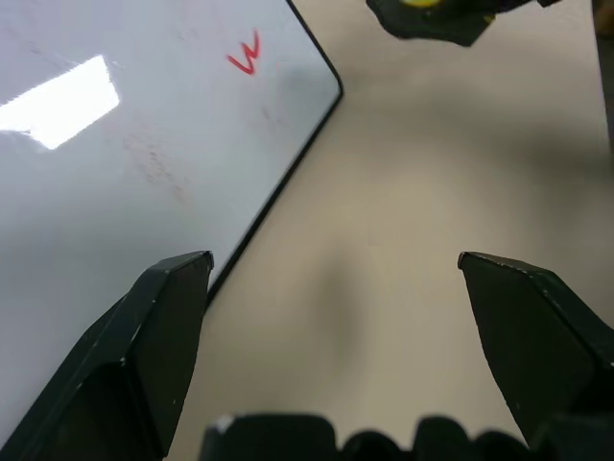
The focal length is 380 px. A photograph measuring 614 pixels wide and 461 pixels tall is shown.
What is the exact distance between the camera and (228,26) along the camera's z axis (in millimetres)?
179

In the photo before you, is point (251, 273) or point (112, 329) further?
point (251, 273)

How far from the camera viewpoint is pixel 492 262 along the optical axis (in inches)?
3.43

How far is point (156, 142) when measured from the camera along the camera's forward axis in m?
0.141

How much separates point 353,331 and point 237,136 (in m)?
0.100

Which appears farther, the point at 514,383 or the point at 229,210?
the point at 229,210

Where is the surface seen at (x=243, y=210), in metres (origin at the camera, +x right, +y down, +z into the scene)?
(-0.029, -0.010, 0.171)

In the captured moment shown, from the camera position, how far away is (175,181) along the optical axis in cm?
14.6

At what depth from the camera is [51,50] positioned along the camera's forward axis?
11.7cm

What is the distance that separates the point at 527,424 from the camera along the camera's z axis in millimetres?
73

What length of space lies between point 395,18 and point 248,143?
0.287 ft

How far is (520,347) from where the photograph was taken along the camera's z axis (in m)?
0.075

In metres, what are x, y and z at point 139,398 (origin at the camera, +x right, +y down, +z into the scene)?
(-0.027, 0.027, 0.061)

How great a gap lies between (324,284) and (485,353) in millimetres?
87

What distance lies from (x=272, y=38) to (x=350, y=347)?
0.162 meters

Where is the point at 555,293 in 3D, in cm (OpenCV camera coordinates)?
(4.6, 1.1, 6.9)

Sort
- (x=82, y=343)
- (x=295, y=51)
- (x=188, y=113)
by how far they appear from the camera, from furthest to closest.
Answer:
(x=295, y=51)
(x=188, y=113)
(x=82, y=343)

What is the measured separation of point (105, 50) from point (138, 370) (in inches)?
4.68

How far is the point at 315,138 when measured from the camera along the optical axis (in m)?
0.220

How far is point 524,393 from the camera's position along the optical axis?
7.4 cm

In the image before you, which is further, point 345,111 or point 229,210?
point 345,111

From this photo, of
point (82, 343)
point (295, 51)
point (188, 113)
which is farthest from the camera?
point (295, 51)

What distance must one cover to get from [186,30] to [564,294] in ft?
0.542
